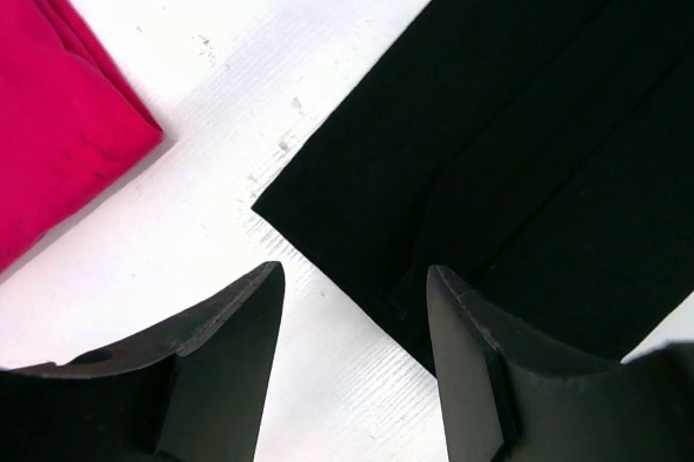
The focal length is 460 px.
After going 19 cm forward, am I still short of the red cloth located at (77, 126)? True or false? False.
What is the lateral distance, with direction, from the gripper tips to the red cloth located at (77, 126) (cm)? 17.1 cm to the left.
